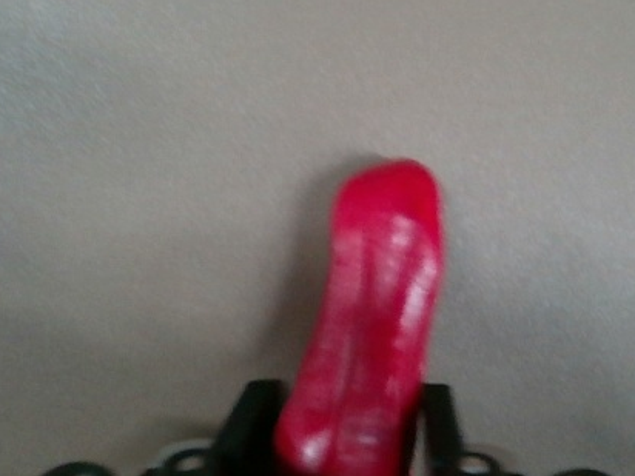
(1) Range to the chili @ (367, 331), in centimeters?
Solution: 13.2
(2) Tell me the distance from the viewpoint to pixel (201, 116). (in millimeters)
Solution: 146
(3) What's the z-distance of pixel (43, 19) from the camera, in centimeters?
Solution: 14.0
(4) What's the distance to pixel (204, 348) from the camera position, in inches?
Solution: 5.9
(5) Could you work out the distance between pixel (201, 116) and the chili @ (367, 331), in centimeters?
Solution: 6.5
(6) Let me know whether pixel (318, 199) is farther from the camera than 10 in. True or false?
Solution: false
